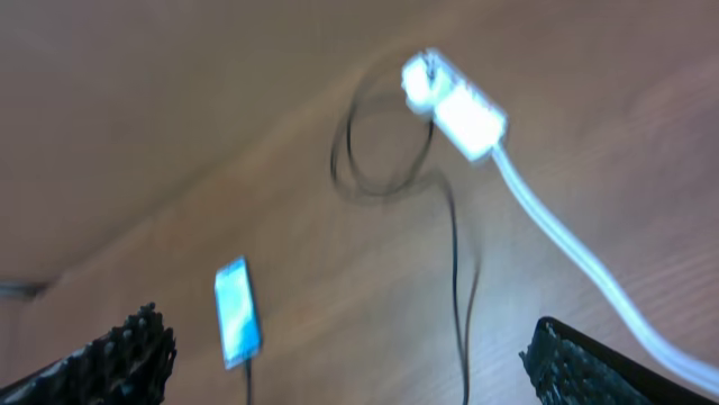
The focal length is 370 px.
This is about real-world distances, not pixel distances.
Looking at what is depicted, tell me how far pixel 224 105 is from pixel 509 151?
1.682 feet

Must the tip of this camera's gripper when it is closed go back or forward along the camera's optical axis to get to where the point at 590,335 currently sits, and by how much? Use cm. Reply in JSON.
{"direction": "forward", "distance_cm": 29.0}

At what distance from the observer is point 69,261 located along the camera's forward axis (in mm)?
916

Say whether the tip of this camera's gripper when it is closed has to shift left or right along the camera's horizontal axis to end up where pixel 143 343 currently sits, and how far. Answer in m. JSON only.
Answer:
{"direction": "left", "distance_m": 0.047}

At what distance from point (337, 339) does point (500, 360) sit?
218 millimetres

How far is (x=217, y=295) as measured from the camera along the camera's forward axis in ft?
2.121

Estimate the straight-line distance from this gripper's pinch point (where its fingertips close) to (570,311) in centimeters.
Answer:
39.7

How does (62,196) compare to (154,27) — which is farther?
(62,196)

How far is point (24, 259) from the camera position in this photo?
0.862 m

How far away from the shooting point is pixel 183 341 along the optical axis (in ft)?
2.152

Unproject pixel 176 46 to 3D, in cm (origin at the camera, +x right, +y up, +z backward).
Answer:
(-28.8, 24.7, -58.1)

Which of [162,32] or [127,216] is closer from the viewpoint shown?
[162,32]

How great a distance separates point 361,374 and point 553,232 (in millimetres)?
304

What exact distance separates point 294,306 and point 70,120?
1.649 feet

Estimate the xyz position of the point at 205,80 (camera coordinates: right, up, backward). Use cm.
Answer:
(-26.7, 21.2, -64.1)

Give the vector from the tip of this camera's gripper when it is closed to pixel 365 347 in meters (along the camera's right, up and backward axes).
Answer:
(0.013, -0.164, -0.400)

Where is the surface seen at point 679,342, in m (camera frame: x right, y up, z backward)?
(0.312, -0.137, -0.350)

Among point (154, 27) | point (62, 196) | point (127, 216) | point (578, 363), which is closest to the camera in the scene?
point (578, 363)

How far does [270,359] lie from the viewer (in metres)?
0.557

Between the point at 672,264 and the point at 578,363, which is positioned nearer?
the point at 578,363

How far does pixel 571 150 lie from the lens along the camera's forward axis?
0.464 meters

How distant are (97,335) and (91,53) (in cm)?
58.7

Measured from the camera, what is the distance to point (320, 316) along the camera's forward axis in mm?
545

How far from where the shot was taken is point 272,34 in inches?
24.16

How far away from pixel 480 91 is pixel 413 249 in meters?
0.264

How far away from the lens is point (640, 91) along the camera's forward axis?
451mm

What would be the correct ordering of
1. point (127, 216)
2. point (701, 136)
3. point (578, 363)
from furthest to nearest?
1. point (127, 216)
2. point (701, 136)
3. point (578, 363)
